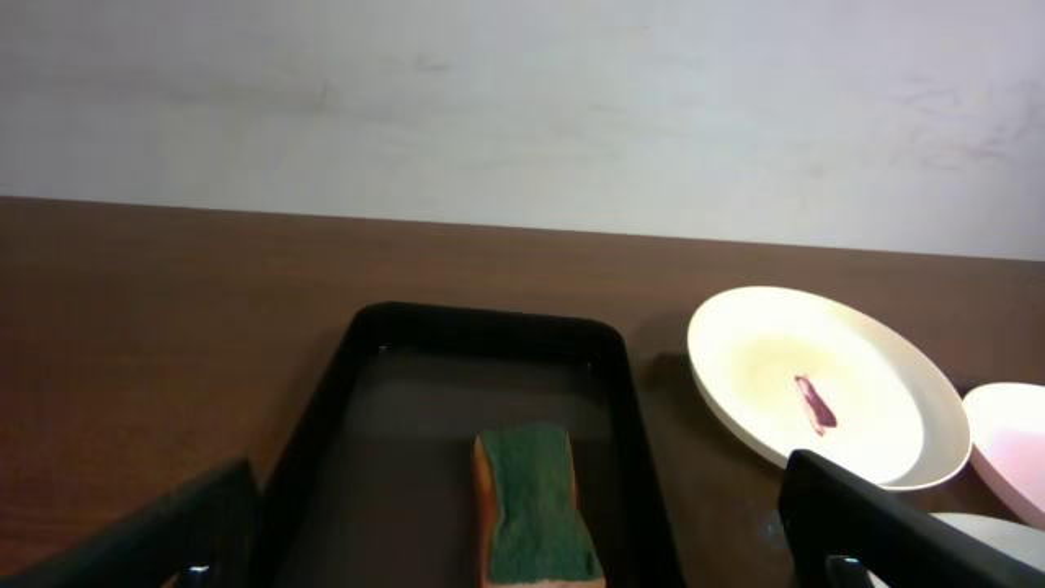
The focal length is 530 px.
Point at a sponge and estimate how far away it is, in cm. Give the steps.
Location: (534, 539)
Edge pixels: (478, 511), (576, 505)
Size in the image = √((576 − 478)² + (511 − 505)²) = 98 px
True size ≈ 4.8 cm
Distance from the camera = focal length × true size ÷ size in the image = 530 × 4.8 ÷ 98 = 26.0 cm
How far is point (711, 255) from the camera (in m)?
0.62
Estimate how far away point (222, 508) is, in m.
0.08
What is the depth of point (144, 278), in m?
0.46
